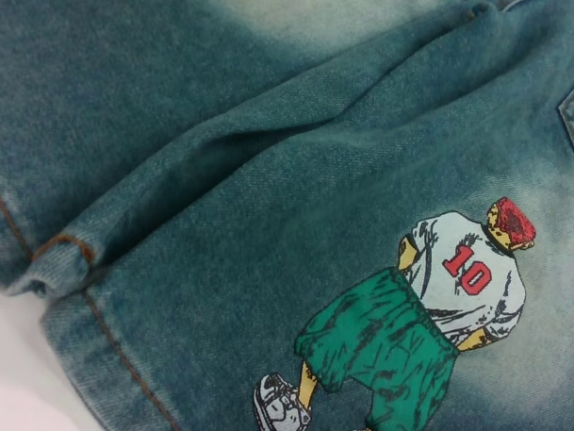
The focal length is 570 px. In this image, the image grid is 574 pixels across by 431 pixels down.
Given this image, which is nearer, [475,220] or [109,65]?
[109,65]

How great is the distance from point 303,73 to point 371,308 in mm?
104

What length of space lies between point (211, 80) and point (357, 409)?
14.4cm

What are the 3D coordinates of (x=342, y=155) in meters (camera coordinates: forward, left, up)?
(0.219, -0.021, 0.023)

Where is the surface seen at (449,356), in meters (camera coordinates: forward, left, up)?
(0.245, -0.068, -0.059)

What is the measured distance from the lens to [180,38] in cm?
24.1

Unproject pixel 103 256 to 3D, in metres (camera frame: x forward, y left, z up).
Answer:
(0.182, 0.058, -0.013)

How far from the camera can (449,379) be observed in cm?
24.1

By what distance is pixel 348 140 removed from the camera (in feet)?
0.75

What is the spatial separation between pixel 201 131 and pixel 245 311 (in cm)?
6.8

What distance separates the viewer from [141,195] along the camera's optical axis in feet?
0.62

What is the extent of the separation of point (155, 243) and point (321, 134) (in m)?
0.08

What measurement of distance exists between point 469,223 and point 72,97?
181mm

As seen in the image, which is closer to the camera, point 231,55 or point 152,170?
point 152,170

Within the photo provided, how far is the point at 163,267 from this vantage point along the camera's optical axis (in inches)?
7.46

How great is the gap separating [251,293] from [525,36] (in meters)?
0.20

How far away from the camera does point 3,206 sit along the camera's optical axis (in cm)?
19.2

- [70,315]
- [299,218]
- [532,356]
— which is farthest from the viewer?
[532,356]

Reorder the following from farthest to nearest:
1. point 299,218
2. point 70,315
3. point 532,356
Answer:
point 532,356, point 299,218, point 70,315

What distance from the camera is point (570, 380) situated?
268mm

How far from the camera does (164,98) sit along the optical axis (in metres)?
0.23

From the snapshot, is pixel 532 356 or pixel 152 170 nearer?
pixel 152 170

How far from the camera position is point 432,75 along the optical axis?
0.27m
